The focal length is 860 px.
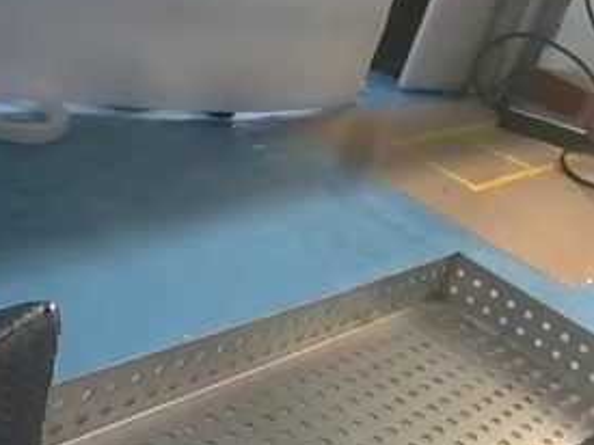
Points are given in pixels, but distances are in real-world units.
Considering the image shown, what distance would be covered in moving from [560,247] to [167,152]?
1.239 ft

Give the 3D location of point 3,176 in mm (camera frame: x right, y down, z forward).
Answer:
(-209, -33, 593)

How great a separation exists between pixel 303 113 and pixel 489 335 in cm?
39.4

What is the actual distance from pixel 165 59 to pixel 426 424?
42.3 centimetres

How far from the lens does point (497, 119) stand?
1.130 metres

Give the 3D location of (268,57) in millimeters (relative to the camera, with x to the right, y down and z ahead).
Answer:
(-30, -164, 848)

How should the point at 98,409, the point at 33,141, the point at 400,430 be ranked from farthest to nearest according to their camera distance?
1. the point at 33,141
2. the point at 400,430
3. the point at 98,409

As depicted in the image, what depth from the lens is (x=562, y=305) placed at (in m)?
0.695

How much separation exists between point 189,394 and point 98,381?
0.238ft

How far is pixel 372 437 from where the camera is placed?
0.462 meters

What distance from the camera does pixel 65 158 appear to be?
2.131 ft

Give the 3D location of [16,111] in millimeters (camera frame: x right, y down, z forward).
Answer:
(-228, -90, 677)

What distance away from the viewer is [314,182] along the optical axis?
77.1 centimetres

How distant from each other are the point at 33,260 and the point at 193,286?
0.101 metres

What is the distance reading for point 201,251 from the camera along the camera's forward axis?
1.930ft

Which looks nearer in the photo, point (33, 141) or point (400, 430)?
point (400, 430)

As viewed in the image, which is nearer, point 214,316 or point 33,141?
point 214,316

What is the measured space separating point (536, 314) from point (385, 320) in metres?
0.109

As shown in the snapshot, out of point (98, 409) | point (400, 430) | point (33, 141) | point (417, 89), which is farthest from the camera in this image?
point (417, 89)

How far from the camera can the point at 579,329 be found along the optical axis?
584mm

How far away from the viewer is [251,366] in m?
0.478

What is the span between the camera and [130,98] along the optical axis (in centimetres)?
75.5

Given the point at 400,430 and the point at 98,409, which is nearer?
the point at 98,409
